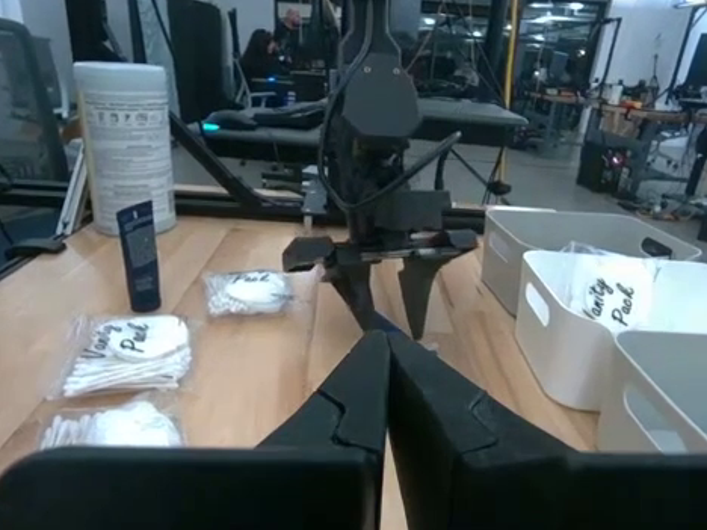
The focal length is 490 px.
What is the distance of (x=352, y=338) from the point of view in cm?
44.3

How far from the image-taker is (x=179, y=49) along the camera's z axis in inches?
199.96

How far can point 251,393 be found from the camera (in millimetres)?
358

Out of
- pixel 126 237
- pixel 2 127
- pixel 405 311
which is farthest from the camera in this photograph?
pixel 2 127

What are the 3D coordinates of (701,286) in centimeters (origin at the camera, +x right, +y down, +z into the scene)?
(31.9, 1.9, 44.8)

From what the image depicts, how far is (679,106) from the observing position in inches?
158.94

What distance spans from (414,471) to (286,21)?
455.0cm

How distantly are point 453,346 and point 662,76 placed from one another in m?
4.910

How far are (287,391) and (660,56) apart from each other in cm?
508.3

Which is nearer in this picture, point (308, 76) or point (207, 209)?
point (207, 209)

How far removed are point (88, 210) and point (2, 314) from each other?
11.13 inches

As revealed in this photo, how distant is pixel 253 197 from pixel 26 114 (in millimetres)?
731

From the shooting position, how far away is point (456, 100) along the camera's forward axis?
1.349m

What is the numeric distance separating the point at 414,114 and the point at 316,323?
208 mm

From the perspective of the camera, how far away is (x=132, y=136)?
589mm

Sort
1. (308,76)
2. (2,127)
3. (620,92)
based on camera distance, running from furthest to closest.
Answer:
(620,92)
(308,76)
(2,127)

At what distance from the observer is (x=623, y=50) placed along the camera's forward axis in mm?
4395

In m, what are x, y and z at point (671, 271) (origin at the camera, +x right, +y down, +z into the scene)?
(0.292, 0.006, 0.449)

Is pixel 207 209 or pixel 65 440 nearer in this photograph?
pixel 65 440

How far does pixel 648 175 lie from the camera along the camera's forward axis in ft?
14.976

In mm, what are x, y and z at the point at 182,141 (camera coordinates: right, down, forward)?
(-245, -176, 691)

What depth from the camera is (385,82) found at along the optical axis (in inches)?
15.29

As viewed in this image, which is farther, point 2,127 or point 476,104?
point 476,104
